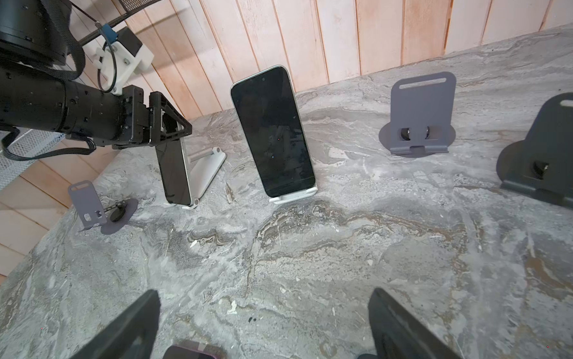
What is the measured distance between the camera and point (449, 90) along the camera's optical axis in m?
0.247

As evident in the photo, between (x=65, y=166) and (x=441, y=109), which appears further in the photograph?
(x=65, y=166)

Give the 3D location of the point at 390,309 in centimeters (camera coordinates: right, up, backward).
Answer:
(3.8, -4.6, -8.7)

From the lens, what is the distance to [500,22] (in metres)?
0.386

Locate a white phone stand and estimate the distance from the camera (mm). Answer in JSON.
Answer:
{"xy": [203, 168], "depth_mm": 418}

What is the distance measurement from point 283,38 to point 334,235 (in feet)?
1.271

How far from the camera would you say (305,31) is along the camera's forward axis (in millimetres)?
433

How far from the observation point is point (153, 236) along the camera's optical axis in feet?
1.150

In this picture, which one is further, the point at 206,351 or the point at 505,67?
the point at 505,67

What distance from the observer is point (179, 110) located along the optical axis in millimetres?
616

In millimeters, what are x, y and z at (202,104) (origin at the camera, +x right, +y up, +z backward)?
(-241, 200, -589)

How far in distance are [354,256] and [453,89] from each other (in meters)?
0.193

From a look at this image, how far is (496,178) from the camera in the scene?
0.829 feet

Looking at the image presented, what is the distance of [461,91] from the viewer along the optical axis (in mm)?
350

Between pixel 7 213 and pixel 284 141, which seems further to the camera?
pixel 7 213

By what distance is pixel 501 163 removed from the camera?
0.857 ft

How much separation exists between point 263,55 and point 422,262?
0.456 metres

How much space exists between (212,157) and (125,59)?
20.7 cm
